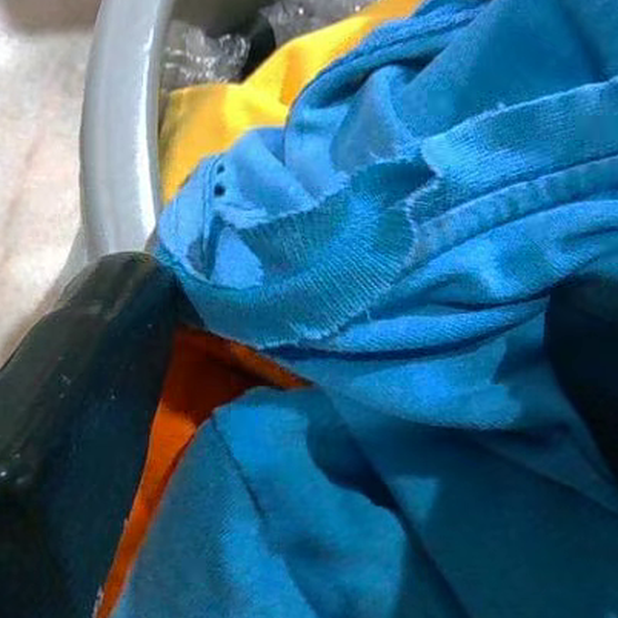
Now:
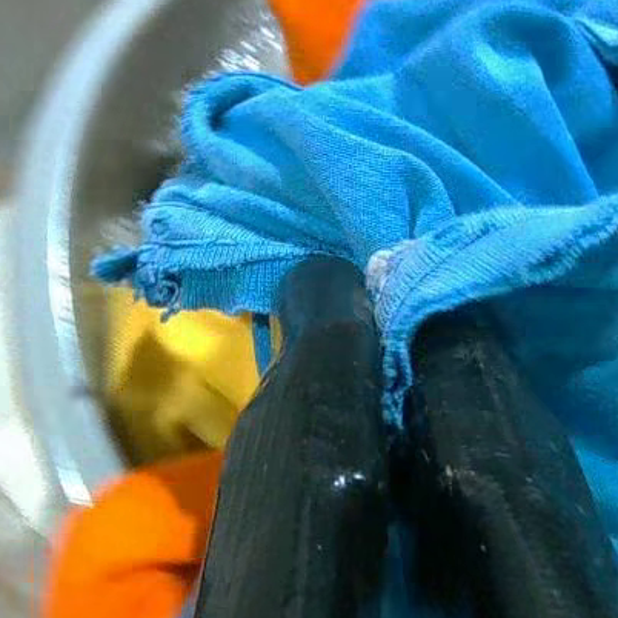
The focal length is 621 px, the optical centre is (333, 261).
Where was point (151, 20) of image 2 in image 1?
out of view
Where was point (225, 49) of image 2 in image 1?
out of view
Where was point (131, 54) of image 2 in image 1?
out of view
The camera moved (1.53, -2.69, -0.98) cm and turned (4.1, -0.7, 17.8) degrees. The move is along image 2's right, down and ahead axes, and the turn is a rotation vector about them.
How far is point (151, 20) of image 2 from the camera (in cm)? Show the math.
Same point in image 1: out of view, so can't triangulate
Depth ≈ 20.4 cm
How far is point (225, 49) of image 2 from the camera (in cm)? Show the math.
Same point in image 1: out of view, so can't triangulate
Depth ≈ 24.1 cm
